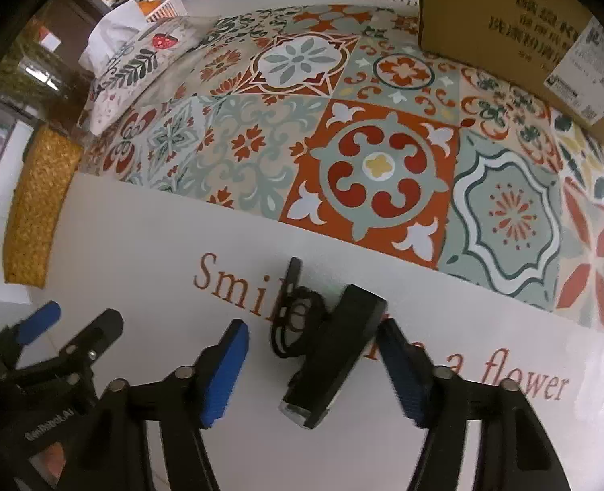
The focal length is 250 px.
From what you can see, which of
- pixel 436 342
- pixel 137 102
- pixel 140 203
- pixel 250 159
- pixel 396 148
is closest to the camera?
pixel 436 342

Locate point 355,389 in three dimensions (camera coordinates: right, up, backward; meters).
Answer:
(0.028, -0.078, -0.116)

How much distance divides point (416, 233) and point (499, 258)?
0.179 ft

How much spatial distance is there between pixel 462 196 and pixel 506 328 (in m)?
0.082

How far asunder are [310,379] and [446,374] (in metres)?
0.058

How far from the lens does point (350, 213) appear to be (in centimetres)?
13.6

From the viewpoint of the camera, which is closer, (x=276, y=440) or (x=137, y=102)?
(x=276, y=440)

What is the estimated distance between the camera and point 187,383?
0.068 m

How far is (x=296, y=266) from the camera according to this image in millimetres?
137

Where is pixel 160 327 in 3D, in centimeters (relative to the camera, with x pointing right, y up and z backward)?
(-10.6, -5.9, -15.5)

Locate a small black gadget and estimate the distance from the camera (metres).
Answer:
[332, 344], 0.101 metres

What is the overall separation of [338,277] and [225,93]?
0.189 meters

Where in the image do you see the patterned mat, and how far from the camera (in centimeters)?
(373, 171), 13.8 centimeters

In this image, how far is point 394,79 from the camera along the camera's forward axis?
0.489ft

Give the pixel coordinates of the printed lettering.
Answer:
(228, 280)

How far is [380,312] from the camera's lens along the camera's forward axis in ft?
0.330

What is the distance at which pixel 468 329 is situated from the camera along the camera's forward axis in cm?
10.6

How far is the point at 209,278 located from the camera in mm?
151

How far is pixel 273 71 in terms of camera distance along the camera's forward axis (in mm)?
180

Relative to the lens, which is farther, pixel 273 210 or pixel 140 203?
pixel 140 203

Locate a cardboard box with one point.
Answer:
(510,43)
